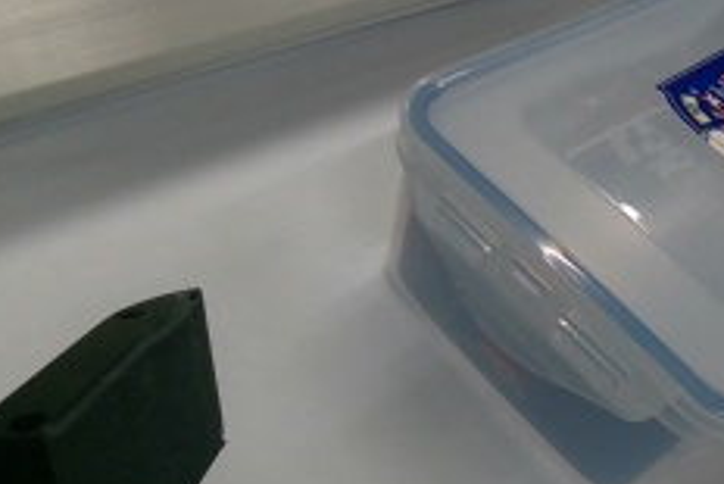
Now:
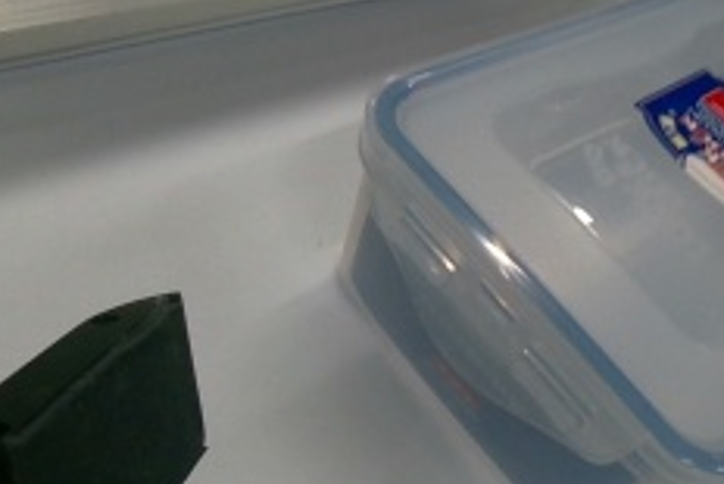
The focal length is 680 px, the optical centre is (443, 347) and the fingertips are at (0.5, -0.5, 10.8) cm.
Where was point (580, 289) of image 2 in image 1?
[610, 260]
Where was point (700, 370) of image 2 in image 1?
out of view
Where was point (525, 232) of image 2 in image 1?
[556, 212]
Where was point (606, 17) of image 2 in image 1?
[630, 6]
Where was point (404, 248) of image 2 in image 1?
[442, 235]
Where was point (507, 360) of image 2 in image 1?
[544, 332]
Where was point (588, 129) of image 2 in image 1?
[620, 120]
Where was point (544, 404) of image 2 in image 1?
[581, 369]
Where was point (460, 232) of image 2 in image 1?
[494, 215]
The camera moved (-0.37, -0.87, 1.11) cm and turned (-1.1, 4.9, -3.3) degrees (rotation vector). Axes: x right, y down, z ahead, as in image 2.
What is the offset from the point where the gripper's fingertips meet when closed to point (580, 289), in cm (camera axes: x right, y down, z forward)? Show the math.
Same point in image 1: (610, 260)
Lens distortion: small
Corrected for the turn = (610, 260) rotated by (1.1, -4.9, 3.3) degrees = (555, 256)
Parallax in y = 256 - 289 = -33 px
Pixels from centre = 256 - 347 = -91 px
Depth = (focal length * move down - pixels from centre * move ahead) / parallax = (680 * (-0.87) - (-91) * 1.11) / (-33) = (-591.6 - (-101.01)) / (-33) = -490.59 / (-33) = 14.9 cm
Right of the camera = (x - centre x) * depth / focal length = (580 - 443) * 14.9 / 680 = 3.0 cm
Down from the camera = (y - centre y) * depth / focal length = (289 - 347) * 14.9 / 680 = -1.3 cm
Offset = (right, down, depth) - fingertips = (3.0, -1.3, 14.9) - (0.5, -0.5, 10.8) = (2.5, -0.8, 4.1) cm
Between the fingers? no
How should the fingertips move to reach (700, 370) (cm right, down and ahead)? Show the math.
Same point in image 1: out of view, so can't triangulate
Depth by eye ~ 14.7 cm
Right of the camera = (x - centre x) * depth / focal length = (700 - 443) * 14.7 / 680 = 5.6 cm
Down from the camera = (y - centre y) * depth / focal length = (370 - 347) * 14.7 / 680 = 0.5 cm
Offset = (right, down, depth) - fingertips = (5.6, 0.5, 14.7) - (0.5, -0.5, 10.8) = (5.1, 1.0, 3.9) cm
Between the fingers? no
